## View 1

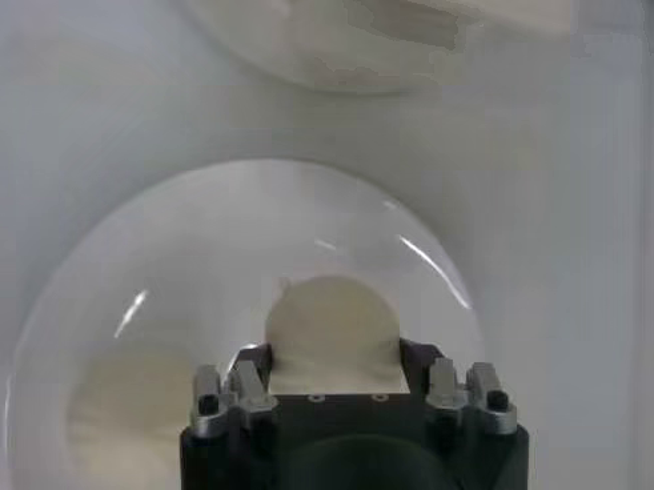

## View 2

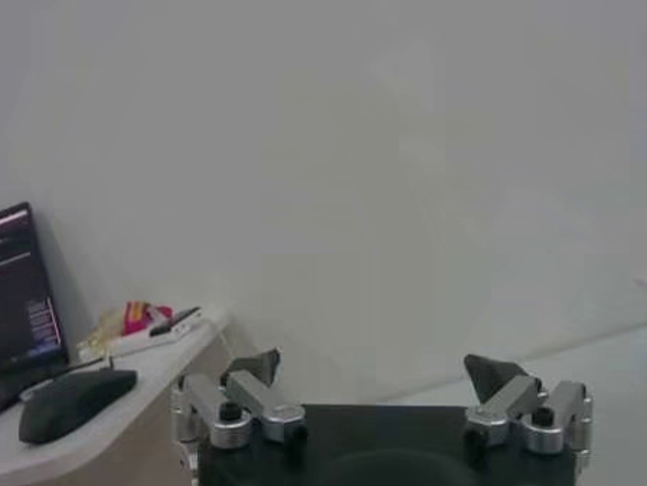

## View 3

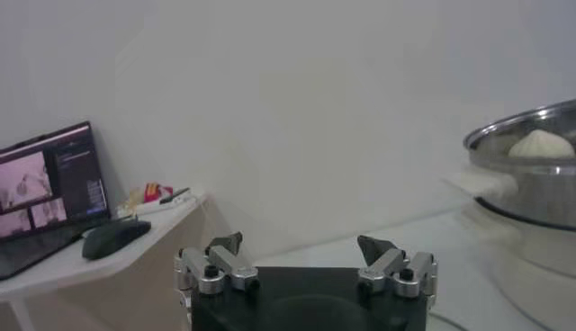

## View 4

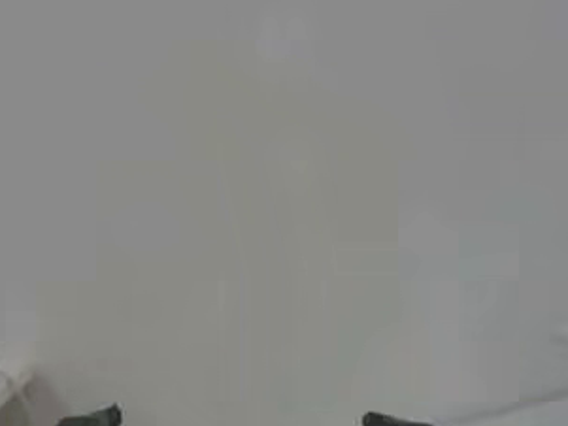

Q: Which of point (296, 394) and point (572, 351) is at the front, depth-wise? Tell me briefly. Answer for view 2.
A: Going with point (572, 351).
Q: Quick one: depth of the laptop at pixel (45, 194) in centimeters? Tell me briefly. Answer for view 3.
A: It's 76.8 centimeters away.
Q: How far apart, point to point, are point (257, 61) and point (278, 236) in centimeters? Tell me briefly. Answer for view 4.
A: 18.0 centimeters
